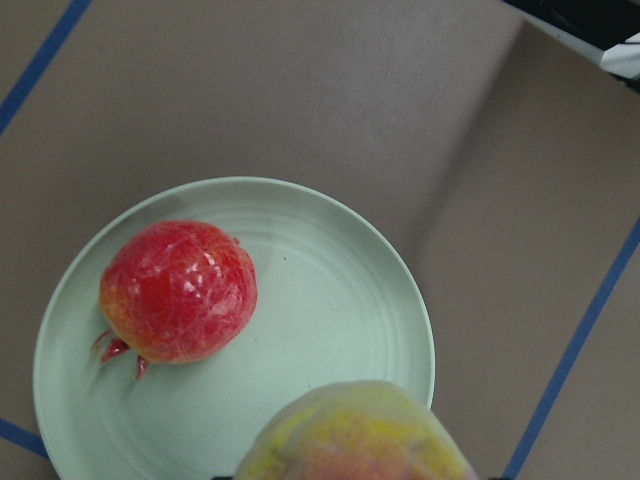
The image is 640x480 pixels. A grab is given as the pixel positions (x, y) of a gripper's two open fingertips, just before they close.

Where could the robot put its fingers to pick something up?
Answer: [[134, 222], [230, 353]]

